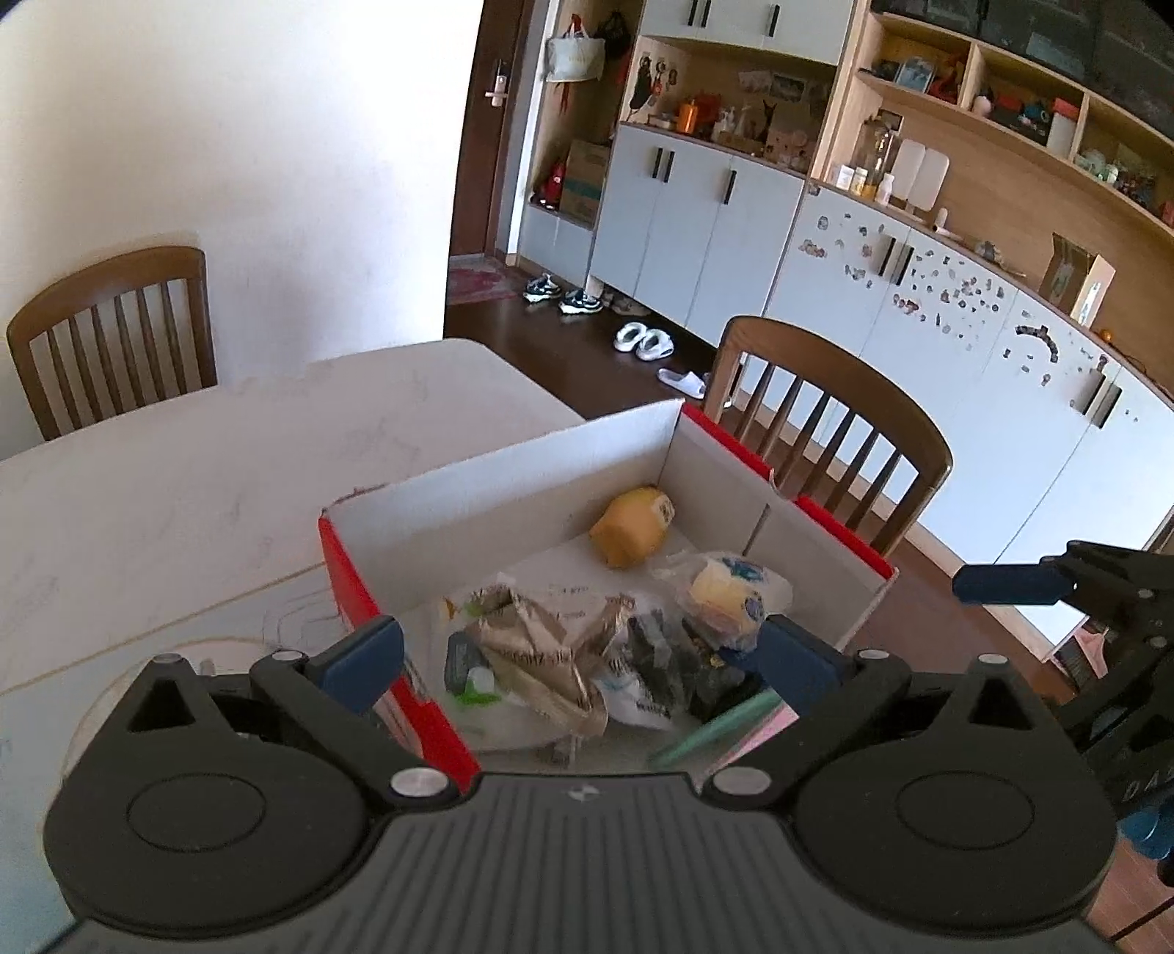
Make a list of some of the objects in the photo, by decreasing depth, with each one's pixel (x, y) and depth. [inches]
1. red doormat: [477, 279], 110.1 in
2. black sneaker: [542, 288], 105.0 in
3. black sneaker: [575, 301], 102.0 in
4. white slipper: [627, 339], 94.6 in
5. white slipper: [655, 345], 94.1 in
6. brown cardboard box: [587, 163], 93.3 in
7. white tote bag: [574, 56], 87.9 in
8. white cabinet: [633, 188], 87.4 in
9. white slipper: [688, 383], 87.1 in
10. white cabinet: [695, 176], 77.2 in
11. white cabinet: [756, 213], 71.8 in
12. white cabinet: [1010, 434], 52.9 in
13. wooden chair: [868, 396], 31.1 in
14. red and white box: [524, 513], 14.8 in
15. clear plastic food bag: [726, 598], 13.3 in

